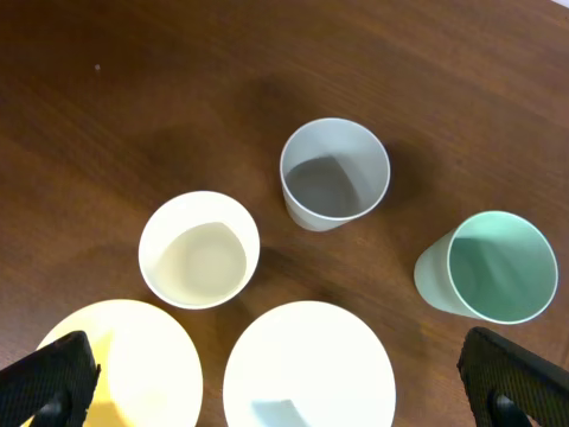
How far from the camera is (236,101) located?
1.231ft

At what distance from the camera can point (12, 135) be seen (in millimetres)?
350

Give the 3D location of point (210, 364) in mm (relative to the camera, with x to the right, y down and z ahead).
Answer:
(-60, 122, 308)

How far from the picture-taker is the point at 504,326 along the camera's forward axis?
333 mm

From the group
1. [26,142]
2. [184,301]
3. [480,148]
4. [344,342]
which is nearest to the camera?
[184,301]

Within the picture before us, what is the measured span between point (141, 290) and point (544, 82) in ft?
1.49

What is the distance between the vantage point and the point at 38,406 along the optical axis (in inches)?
2.88

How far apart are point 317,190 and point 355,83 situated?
126 mm

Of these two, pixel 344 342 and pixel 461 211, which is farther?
pixel 461 211

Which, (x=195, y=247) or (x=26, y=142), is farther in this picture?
(x=26, y=142)

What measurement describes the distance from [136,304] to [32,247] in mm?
125

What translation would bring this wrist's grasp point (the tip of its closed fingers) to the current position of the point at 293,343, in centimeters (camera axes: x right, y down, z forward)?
(0.9, 6.9, 20.9)

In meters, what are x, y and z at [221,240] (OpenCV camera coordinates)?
(-0.054, 0.023, 0.328)

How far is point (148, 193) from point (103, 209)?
0.04 meters

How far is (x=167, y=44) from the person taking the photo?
388mm

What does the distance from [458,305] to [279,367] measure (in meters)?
0.14

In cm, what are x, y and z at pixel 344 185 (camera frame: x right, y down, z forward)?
(5.3, -2.5, 34.4)

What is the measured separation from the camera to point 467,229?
296 millimetres

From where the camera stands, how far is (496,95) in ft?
1.31

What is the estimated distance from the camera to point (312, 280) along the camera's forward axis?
33.3 cm

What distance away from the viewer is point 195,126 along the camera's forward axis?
0.36 metres

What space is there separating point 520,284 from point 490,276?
0.03 meters

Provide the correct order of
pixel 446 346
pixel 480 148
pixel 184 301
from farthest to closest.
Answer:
pixel 480 148, pixel 446 346, pixel 184 301

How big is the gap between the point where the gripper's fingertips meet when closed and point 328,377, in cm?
23.4

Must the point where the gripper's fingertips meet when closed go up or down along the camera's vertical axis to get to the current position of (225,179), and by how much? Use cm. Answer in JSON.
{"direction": "up", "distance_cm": 6.5}

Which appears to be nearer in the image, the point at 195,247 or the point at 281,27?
the point at 195,247

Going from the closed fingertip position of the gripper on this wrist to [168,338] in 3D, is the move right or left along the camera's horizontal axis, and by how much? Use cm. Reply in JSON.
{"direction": "left", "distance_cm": 8.5}
